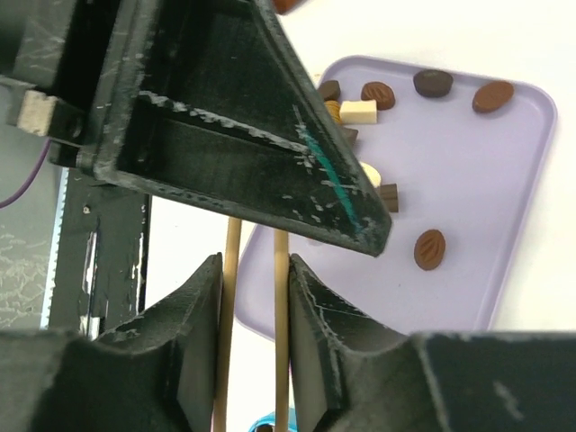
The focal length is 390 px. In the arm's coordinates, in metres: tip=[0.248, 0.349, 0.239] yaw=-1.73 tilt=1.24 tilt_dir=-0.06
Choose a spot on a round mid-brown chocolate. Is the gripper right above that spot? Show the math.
Round mid-brown chocolate: pixel (493, 94)
Where the gripper would land: (321, 315)
Gap right in the image ≈ 0.171 m
Gap up in the image ≈ 0.191 m
Image right, in the arm's axes = (cos(yaw), sin(yaw)) = (cos(-1.73), sin(-1.73)) = (-0.159, -0.987)
Image up, in the arm's axes = (-sin(yaw), cos(yaw)) = (0.987, -0.159)
Move = gap right · image right + gap up · image up = 0.171 · (-0.159, -0.987) + 0.191 · (0.987, -0.159) = (0.161, -0.199) m
Goal = tip + move = (0.248, 0.349) + (0.161, -0.199) = (0.409, 0.150) m
Length of the move = √(0.161² + (-0.199)²) = 0.256 m
Lined up (within 0.02 m)? 0.256 ≥ 0.02, so no
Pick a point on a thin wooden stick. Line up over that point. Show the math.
Thin wooden stick: pixel (282, 267)
Where the gripper would land: (321, 315)
Gap right in the image ≈ 0.014 m (as if seen from straight overhead; perspective puts the point's pixel left of the landing spot)
Gap up in the image ≈ -0.007 m (as if seen from straight overhead; perspective puts the point's pixel above the landing spot)
Image right, in the arm's axes = (cos(yaw), sin(yaw)) = (cos(-1.73), sin(-1.73)) = (-0.159, -0.987)
Image up, in the arm's axes = (-sin(yaw), cos(yaw)) = (0.987, -0.159)
Move = gap right · image right + gap up · image up = 0.014 · (-0.159, -0.987) + (-0.007) · (0.987, -0.159) = (-0.009, -0.013) m
Goal = tip + move = (0.248, 0.349) + (-0.009, -0.013) = (0.239, 0.336) m
Length of the move = √((-0.009)² + (-0.013)²) = 0.016 m
Lined up to begin with (within 0.02 m)? 0.016 < 0.02, so yes
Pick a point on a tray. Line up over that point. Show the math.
Tray: pixel (459, 157)
Where the gripper would land: (321, 315)
Gap right in the image ≈ 0.137 m
Gap up in the image ≈ 0.139 m
Image right, in the arm's axes = (cos(yaw), sin(yaw)) = (cos(-1.73), sin(-1.73)) = (-0.159, -0.987)
Image up, in the arm's axes = (-sin(yaw), cos(yaw)) = (0.987, -0.159)
Move = gap right · image right + gap up · image up = 0.137 · (-0.159, -0.987) + 0.139 · (0.987, -0.159) = (0.115, -0.157) m
Goal = tip + move = (0.248, 0.349) + (0.115, -0.157) = (0.363, 0.192) m
Length of the move = √(0.115² + (-0.157)²) = 0.195 m
Lined up to begin with (within 0.02 m)? 0.195 ≥ 0.02, so no
